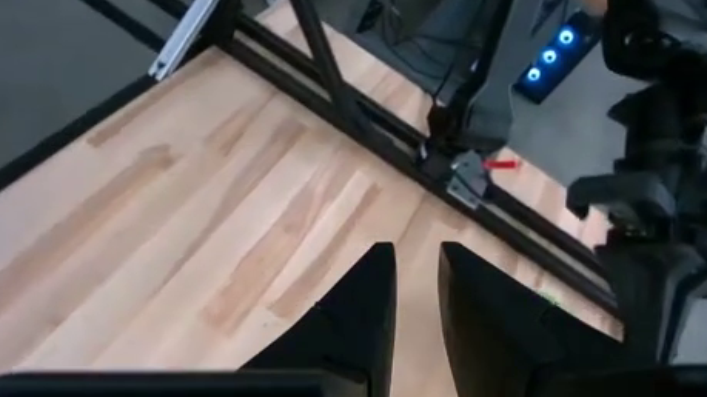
Tell me how far into the scene pixel x=561, y=119 sits, measured from the camera.
2.459 m.
So is pixel x=647, y=225 further from the camera than 0.2 m, would you say?
Yes.
farther from camera: pixel x=375, y=94 or pixel x=464, y=103?
Pixel x=375, y=94.
Compared to pixel x=57, y=285, how much farther from the lens is pixel x=241, y=239?
0.091 m.
Tell me the distance between the camera and pixel x=137, y=196.
0.567 m.
What is the Euclidean distance between pixel x=561, y=119 and pixel x=57, y=285?
2.422 m.
Next, the distance between pixel x=375, y=94 and pixel x=137, y=196.
0.383 m.
